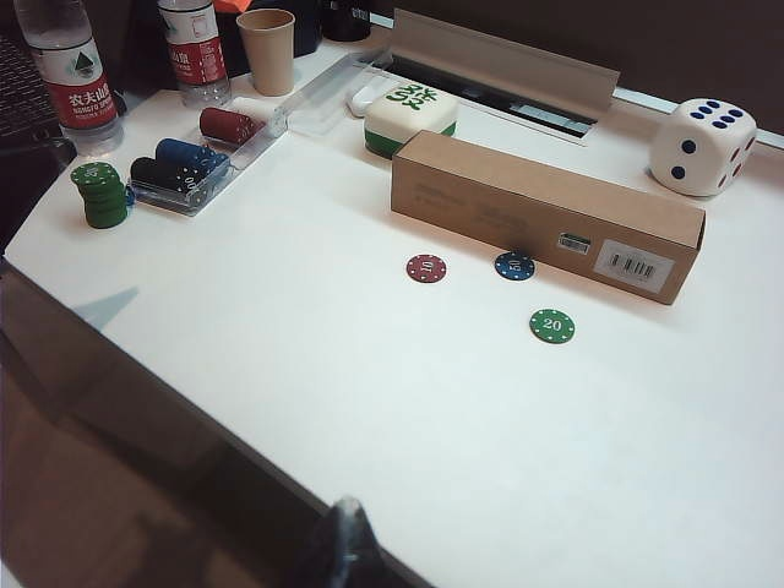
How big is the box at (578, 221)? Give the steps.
True span ≈ 29.0 cm
Edges: (393, 160), (694, 260)
Span in the image = √((694 - 393)² + (260 - 160)²) = 317 px
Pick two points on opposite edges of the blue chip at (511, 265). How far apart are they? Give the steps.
True span ≈ 3.7 cm
Edges: (495, 265), (533, 265)
Span in the image = 533 - 495 = 38 px
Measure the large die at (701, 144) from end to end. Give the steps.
True span ≈ 10.5 cm
Edges: (679, 191), (723, 102)
Span in the image = √((723 - 679)² + (191 - 102)²) = 99 px
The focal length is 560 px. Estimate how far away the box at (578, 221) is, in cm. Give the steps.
Distance from the camera = focal length · true span / span in the image = 560 · 29.0 / 317 = 51.2 cm
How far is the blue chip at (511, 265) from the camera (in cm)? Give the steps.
Distance from the camera = focal length · true span / span in the image = 560 · 3.7 / 38 = 54.5 cm
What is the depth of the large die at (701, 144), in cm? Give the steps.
Distance from the camera = focal length · true span / span in the image = 560 · 10.5 / 99 = 59.4 cm
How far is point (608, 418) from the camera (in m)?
0.428
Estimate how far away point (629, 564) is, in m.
0.353
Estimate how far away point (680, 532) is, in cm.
36.8
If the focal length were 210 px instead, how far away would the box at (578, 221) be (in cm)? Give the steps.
Distance from the camera = focal length · true span / span in the image = 210 · 29.0 / 317 = 19.2 cm
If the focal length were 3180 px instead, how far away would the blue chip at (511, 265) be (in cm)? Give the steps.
Distance from the camera = focal length · true span / span in the image = 3180 · 3.7 / 38 = 309.6 cm
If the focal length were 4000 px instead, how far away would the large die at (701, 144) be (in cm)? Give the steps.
Distance from the camera = focal length · true span / span in the image = 4000 · 10.5 / 99 = 424.2 cm
